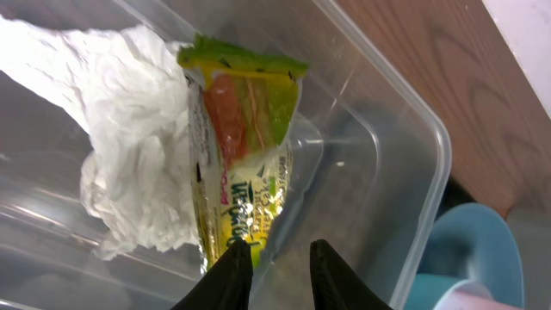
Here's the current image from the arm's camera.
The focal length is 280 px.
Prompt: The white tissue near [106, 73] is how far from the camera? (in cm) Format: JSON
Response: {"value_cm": 12.5}

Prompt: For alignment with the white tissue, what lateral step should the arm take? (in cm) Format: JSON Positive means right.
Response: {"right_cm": -7.7}

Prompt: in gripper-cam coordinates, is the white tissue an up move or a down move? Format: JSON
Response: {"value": "up"}

